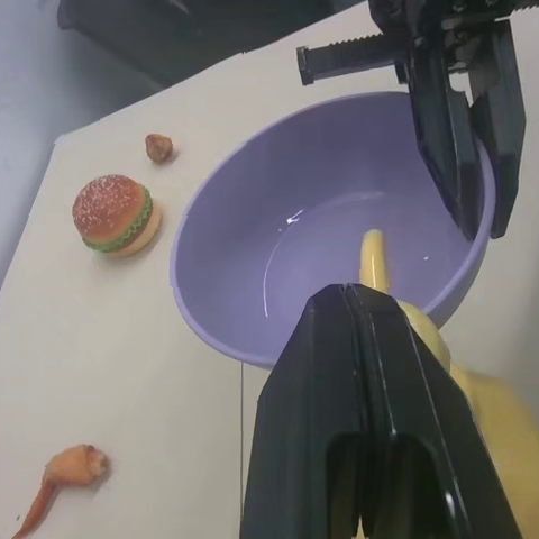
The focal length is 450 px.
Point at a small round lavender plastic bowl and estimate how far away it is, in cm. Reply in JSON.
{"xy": [272, 230], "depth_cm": 22.4}
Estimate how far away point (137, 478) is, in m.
0.33
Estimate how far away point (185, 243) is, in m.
0.19
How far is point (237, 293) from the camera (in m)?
0.20
